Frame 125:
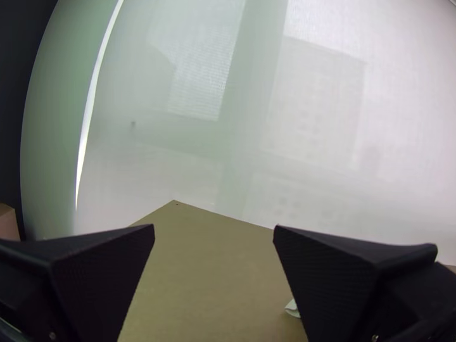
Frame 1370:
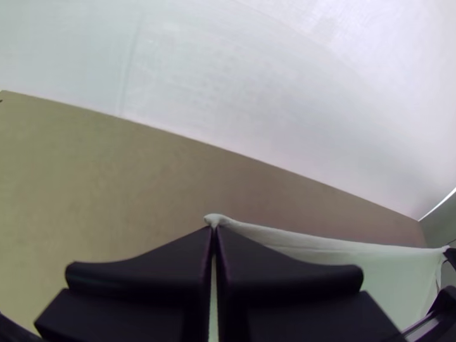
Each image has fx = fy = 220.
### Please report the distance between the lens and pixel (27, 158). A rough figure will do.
16 cm

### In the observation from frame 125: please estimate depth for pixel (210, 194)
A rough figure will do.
60 cm

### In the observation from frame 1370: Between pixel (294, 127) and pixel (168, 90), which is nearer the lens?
Pixel (168, 90)

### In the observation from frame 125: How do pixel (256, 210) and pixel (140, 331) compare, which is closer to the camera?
Pixel (140, 331)

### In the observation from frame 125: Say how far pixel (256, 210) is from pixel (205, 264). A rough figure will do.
27 cm

